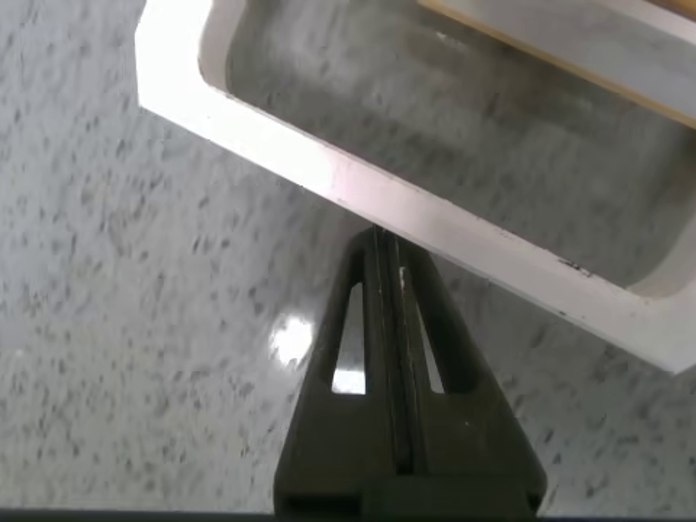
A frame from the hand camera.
[request] How far off is the handle at (467, 231) from whoever took this picture? Tell me briefly.
[reply] Around 10.2 cm.
[request] How far off is the point at (506, 345) from whoever took this picture? Tell me briefly.
[reply] Around 14.2 cm.
[request] How far off is the point at (138, 487) from whoever took this picture? Tell me briefly.
[reply] Around 16.5 cm.
[request] How far off is the point at (58, 483) from whoever took this picture? Tell me briefly.
[reply] Around 17.0 cm.
[request] How far off is the point at (44, 68) from whoever took this picture? Tell me briefly.
[reply] Around 15.5 cm.
[request] How far off is the point at (586, 383) from whoever took this picture? Tell me briefly.
[reply] Around 13.9 cm.
[request] How much farther from the camera is the point at (22, 483) than the point at (580, 54)? Tell me briefly.
[reply] 5.4 cm more distance.
